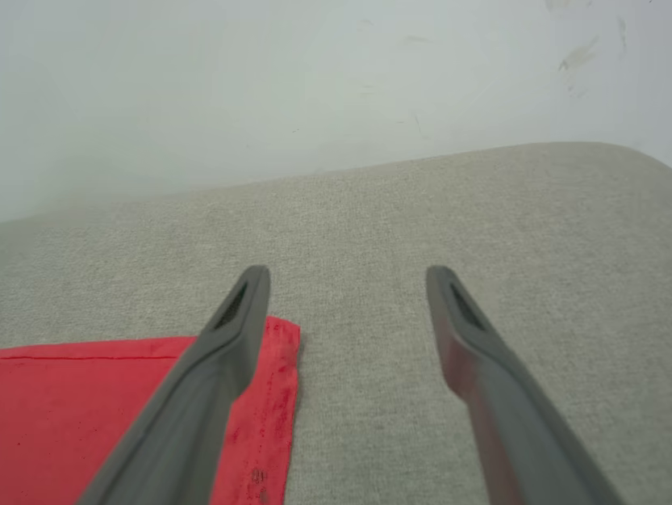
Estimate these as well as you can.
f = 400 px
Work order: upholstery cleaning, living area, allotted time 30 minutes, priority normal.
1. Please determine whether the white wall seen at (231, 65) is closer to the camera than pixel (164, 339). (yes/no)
no
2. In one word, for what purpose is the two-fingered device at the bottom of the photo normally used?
Grasping
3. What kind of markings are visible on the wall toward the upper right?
Scuffs and scratches.
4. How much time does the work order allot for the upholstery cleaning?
The work order allots 30 minutes for the upholstery cleaning.
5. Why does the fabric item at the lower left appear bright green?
It is red, not green.
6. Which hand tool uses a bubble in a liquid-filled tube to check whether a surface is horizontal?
A spirit level.
